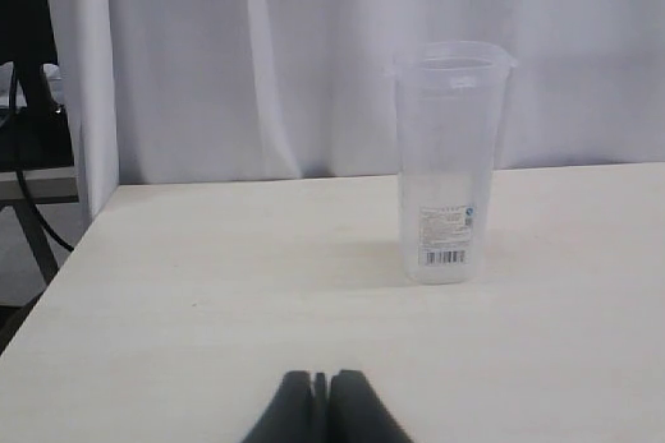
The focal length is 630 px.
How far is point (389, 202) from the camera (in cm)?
63.1
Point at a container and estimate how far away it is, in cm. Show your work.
Pixel: (448, 162)
Edge pixels: (421, 282), (459, 43)
Size in pixels = √((459 - 421)² + (282 - 43)²) = 242 px
Real size ≈ 18.3 cm
Distance from the camera = focal length × real size / size in pixels = 630 × 18.3 / 242 = 47.6 cm
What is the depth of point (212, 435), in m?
0.375
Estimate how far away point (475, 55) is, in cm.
46.8
